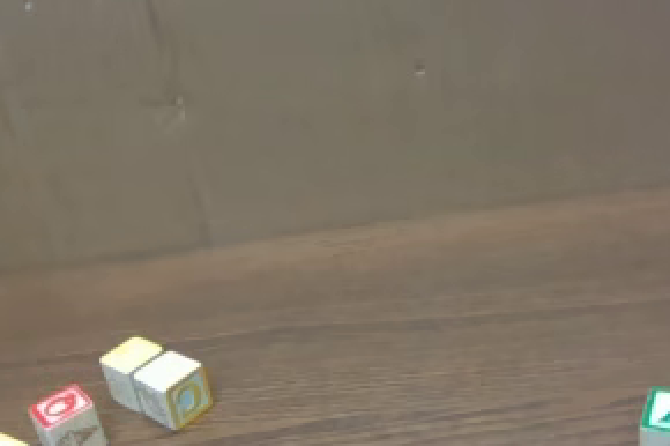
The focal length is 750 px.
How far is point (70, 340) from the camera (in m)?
0.56
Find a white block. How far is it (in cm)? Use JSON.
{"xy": [174, 391], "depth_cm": 42.0}
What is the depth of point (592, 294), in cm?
46.1
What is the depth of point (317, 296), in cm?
53.7
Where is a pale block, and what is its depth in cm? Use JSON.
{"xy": [65, 419], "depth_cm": 41.0}
